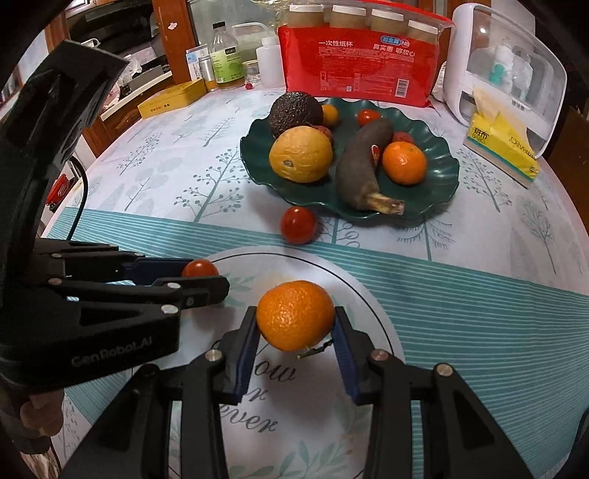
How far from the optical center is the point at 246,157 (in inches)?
7.98

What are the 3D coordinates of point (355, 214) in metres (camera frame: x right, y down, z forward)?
(0.043, -0.027, 0.154)

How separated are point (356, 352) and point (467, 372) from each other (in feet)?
0.361

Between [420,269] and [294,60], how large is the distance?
0.376 meters

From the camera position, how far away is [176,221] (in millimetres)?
200

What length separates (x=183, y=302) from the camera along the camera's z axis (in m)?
0.104

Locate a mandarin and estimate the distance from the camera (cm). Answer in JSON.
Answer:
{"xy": [295, 315], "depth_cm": 9.7}

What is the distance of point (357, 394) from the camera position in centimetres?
6.5

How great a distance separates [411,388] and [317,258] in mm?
116

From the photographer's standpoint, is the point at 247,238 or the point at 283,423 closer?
the point at 283,423

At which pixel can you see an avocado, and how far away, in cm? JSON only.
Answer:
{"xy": [295, 111], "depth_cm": 20.5}

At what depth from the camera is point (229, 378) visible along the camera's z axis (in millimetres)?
69

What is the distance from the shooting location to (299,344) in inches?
3.86

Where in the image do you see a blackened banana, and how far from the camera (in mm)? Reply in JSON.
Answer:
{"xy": [359, 166], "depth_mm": 164}

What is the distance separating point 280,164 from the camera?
0.610 feet

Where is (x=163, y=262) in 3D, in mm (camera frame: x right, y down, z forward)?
(-89, 6, 134)

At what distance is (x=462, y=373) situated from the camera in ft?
0.354

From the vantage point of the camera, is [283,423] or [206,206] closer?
[283,423]

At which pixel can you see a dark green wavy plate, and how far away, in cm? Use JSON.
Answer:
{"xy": [438, 184], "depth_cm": 17.8}

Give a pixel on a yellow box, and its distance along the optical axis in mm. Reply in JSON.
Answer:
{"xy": [173, 98], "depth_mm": 391}

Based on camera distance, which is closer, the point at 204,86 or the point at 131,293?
the point at 131,293

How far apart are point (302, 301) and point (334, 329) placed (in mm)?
24

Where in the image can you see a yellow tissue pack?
[501, 144]
